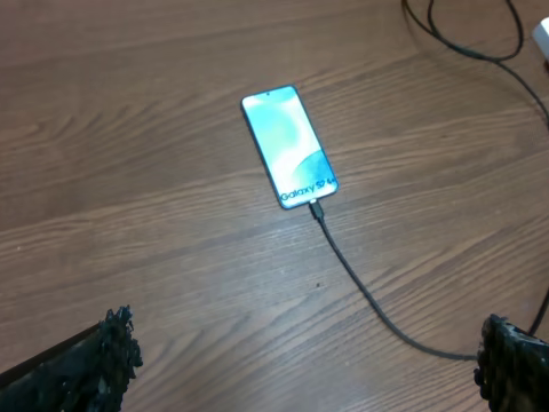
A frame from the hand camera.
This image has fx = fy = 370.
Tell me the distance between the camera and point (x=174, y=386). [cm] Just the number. 37.9
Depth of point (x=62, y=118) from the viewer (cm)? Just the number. 46.3
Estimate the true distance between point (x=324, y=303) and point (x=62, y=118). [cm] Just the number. 37.6
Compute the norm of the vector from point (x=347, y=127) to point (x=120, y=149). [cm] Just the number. 28.0
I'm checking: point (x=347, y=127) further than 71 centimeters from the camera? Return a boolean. False
